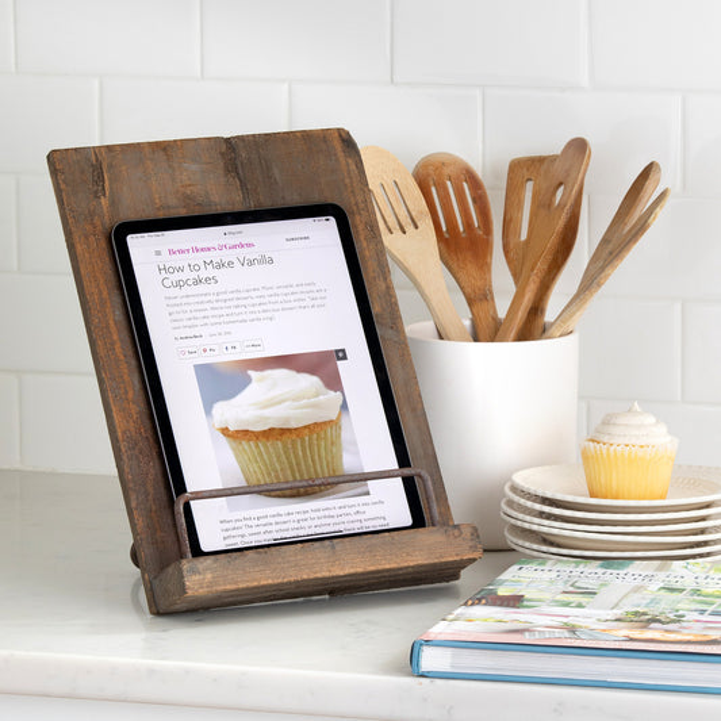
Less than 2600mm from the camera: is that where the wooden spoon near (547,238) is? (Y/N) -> Y
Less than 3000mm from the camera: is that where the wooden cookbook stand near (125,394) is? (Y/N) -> Y
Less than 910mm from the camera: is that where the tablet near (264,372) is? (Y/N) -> N
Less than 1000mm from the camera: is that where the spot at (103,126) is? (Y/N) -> N
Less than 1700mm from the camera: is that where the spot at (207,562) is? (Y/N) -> Y
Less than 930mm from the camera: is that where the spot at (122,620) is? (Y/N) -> N
